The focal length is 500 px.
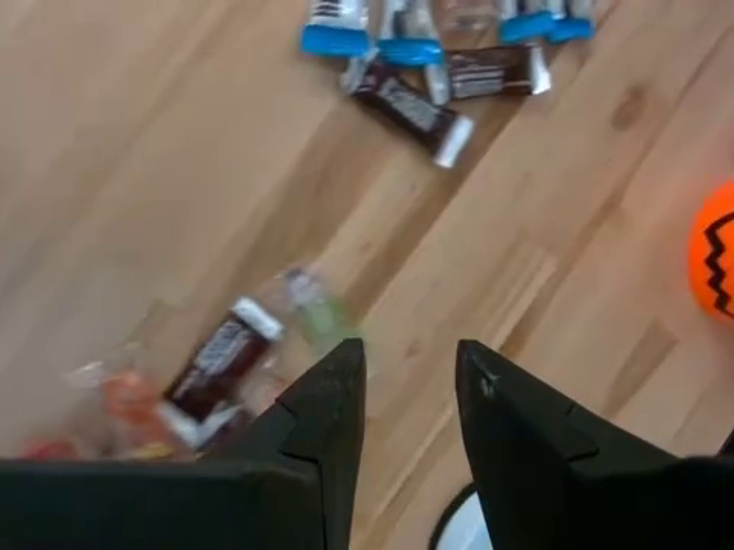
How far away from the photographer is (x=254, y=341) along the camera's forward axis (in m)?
0.276

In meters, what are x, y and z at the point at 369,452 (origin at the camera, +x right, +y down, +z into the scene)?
(0.002, 0.113, 0.313)

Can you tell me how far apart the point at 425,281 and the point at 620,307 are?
154 mm

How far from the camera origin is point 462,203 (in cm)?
30.5

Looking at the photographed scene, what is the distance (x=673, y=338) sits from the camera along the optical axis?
0.366m

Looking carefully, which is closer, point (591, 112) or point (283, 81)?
point (283, 81)

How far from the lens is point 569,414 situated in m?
0.070

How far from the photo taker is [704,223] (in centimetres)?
34.8

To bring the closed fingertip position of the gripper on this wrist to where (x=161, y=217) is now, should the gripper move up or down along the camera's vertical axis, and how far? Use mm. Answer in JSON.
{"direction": "up", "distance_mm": 50}

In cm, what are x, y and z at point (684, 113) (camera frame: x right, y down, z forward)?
(22.2, -11.3, 34.3)

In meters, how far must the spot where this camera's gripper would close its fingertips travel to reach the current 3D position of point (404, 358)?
0.205

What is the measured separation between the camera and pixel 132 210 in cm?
25.5

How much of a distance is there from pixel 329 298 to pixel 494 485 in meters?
0.213

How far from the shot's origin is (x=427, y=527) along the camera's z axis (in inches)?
12.98

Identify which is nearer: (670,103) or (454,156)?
(454,156)

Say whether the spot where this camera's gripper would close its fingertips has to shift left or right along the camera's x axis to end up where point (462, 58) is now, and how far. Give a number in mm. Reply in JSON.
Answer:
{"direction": "right", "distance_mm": 44}

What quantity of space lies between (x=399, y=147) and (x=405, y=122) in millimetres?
15

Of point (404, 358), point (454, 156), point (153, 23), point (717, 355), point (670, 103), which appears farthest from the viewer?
point (717, 355)

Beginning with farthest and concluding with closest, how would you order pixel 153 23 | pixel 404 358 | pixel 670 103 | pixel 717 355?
1. pixel 717 355
2. pixel 670 103
3. pixel 404 358
4. pixel 153 23

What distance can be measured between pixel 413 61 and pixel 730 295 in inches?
10.33

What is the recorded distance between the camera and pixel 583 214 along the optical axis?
12.95 inches

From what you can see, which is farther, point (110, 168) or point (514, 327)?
point (514, 327)

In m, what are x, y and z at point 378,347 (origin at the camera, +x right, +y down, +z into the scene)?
(0.007, 0.045, 0.305)

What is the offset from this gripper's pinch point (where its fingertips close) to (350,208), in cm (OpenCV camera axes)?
(-2.0, -5.8, 17.7)

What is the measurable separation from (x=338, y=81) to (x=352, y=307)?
0.128m

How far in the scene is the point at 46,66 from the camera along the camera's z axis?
0.236m

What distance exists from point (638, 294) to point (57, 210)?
1.210ft
